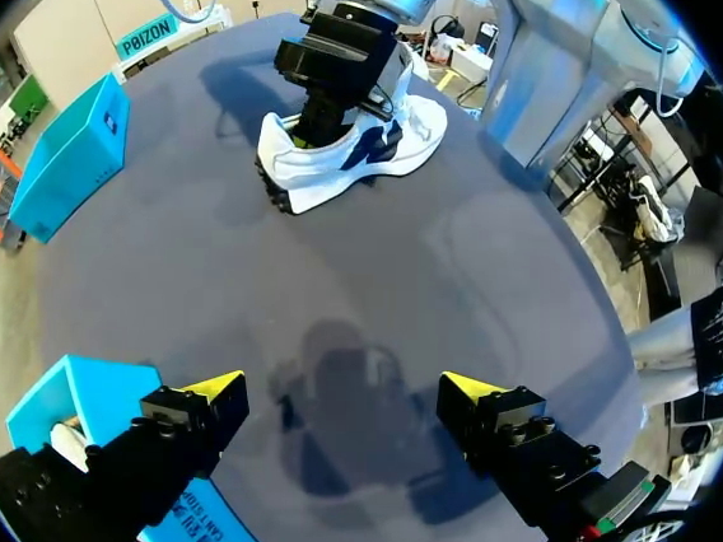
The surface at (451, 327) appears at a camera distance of 292 millimetres.
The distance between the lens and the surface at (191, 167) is 349 millimetres.
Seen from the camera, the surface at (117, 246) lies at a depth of 294 millimetres.
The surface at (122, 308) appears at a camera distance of 263 millimetres.
